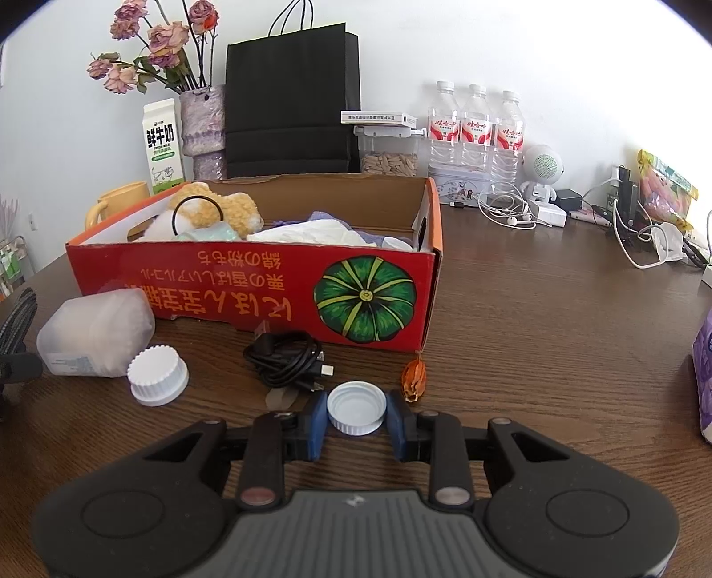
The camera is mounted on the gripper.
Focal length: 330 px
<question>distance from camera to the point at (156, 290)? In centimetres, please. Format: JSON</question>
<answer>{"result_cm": 22}</answer>
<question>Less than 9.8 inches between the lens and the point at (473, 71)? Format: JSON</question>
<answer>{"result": false}</answer>
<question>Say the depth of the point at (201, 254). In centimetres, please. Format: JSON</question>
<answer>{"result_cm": 19}</answer>
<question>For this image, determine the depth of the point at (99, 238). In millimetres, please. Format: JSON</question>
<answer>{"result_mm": 257}</answer>
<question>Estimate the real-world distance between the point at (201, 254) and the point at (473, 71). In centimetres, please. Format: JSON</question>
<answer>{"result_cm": 62}</answer>
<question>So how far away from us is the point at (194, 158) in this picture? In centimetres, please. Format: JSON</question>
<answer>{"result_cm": 59}</answer>
